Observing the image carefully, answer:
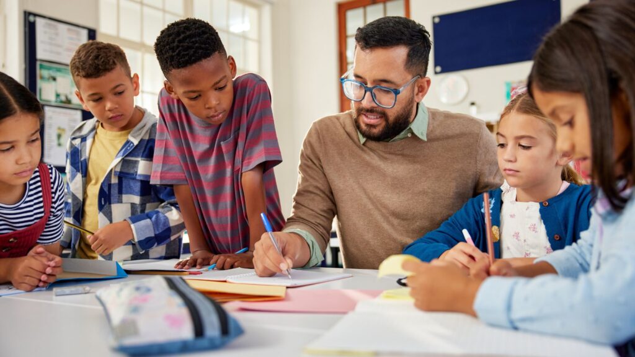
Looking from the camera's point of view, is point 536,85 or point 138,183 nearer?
point 536,85

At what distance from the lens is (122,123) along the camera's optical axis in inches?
74.3

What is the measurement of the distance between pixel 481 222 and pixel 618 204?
744 mm

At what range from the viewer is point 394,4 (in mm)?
5668

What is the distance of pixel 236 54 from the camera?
228 inches

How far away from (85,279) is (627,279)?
1.10 m

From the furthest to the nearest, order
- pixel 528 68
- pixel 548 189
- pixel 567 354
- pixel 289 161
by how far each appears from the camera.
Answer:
pixel 289 161
pixel 528 68
pixel 548 189
pixel 567 354

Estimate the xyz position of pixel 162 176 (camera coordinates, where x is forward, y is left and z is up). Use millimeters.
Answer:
(1632, 470, 7)

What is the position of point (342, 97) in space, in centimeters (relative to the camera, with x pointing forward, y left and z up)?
(591, -28, 89)

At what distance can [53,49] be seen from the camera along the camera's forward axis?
11.7 ft

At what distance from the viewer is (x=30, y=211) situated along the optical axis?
1344 mm

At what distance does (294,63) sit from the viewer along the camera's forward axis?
621 centimetres

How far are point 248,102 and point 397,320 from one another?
104 centimetres

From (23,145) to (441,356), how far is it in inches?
42.5

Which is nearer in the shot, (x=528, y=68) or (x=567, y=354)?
(x=567, y=354)

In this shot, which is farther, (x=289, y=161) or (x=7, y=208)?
(x=289, y=161)

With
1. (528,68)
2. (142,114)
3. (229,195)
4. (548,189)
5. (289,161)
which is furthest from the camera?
(289,161)

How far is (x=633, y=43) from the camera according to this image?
59 cm

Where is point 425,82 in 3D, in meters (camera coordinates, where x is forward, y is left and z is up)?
(1.64, -0.33, 0.29)

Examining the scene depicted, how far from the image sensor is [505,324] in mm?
614

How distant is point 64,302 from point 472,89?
476 centimetres

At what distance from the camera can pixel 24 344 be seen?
2.25 ft

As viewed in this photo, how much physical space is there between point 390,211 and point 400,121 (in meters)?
0.27
